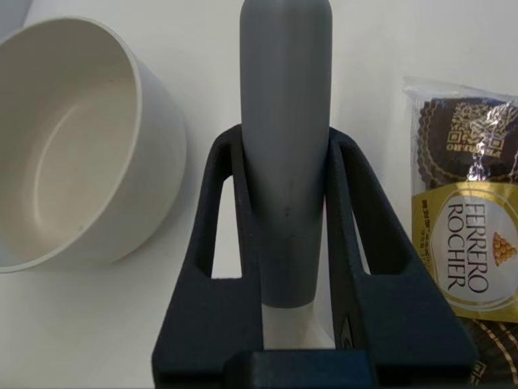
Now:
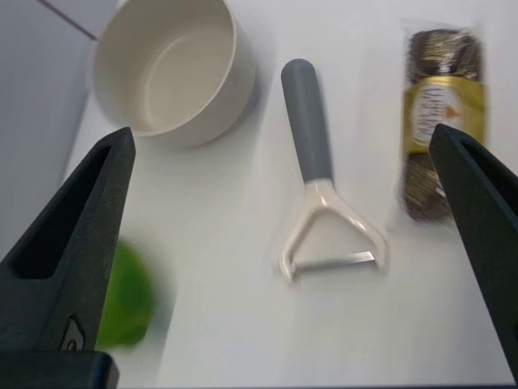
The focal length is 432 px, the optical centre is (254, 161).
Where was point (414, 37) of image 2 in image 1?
[425, 107]
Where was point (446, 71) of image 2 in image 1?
[486, 174]
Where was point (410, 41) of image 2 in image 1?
[419, 113]
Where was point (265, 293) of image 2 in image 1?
out of view
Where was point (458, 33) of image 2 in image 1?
[500, 106]
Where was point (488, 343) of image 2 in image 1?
out of view
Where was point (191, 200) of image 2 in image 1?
[91, 349]
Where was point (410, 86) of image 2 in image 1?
[424, 190]
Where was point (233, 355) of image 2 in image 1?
out of view
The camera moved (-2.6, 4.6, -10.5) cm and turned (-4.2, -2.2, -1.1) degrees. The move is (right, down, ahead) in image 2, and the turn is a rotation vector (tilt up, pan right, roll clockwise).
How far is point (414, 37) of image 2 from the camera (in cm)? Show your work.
Same point in image 1: (425, 107)
Lens distortion: small
With the camera's turn undone = (425, 107) rotated by (4.2, 2.2, 1.1) degrees = (448, 77)
Parallax in y = 77 − 37 = 40 px
Pixels from centre = 77 − 161 = -84 px
Depth = (focal length × move down − pixels from centre × move ahead) / parallax = (432 × 4.6 − (-84) × (-10.5)) / 40 = (1987.2 − 882) / 40 = 1105.2 / 40 = 27.6 cm
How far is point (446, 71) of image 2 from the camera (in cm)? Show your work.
Same point in image 1: (486, 174)
Lens distortion: small
With the camera's turn undone = (486, 174) rotated by (4.2, 2.2, 1.1) degrees = (508, 147)
Parallax in y = 147 − 71 = 76 px
Pixels from centre = 147 − 161 = -14 px
Depth = (focal length × move down − pixels from centre × move ahead) / parallax = (432 × 4.6 − (-14) × (-10.5)) / 76 = (1987.2 − 147) / 76 = 1840.2 / 76 = 24.2 cm
